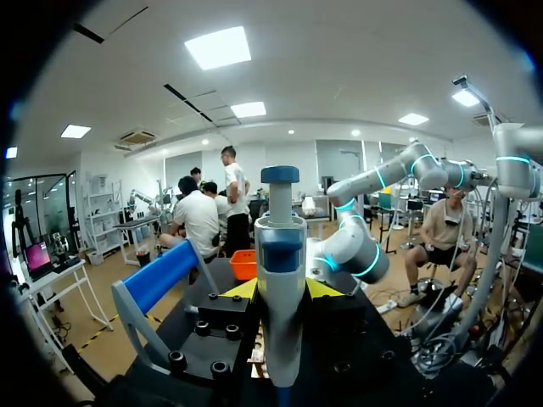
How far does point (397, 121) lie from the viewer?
3367 millimetres

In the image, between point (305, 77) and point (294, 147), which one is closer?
point (305, 77)

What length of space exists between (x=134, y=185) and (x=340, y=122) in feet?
19.99

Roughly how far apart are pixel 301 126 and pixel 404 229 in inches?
140.67

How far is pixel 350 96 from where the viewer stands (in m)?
2.46

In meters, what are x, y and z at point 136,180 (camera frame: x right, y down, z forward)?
(-4.534, -1.015, 4.260)

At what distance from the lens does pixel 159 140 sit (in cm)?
356.4

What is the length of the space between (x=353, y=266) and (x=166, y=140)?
4.87 meters

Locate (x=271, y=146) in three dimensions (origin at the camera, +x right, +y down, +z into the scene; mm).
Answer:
(-265, -2061, 5353)

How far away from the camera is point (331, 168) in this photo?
5.55 m

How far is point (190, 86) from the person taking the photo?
1.76 meters

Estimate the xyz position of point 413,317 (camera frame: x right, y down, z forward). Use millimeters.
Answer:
(914, 723, 823)

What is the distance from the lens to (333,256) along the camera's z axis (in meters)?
0.40

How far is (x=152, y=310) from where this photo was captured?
1350 millimetres

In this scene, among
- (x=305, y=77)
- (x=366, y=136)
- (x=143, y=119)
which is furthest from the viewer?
(x=366, y=136)

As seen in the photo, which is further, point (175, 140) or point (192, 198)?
point (175, 140)

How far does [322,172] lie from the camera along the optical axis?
5577mm

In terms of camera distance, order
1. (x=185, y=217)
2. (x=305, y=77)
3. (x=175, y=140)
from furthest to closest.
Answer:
(x=175, y=140)
(x=305, y=77)
(x=185, y=217)

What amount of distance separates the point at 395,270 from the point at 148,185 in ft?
22.89

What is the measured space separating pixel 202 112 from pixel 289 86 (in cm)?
164.5

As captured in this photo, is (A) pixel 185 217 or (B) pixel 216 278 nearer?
(B) pixel 216 278

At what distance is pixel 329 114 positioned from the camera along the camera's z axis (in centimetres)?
345.5

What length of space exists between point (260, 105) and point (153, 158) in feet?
14.61
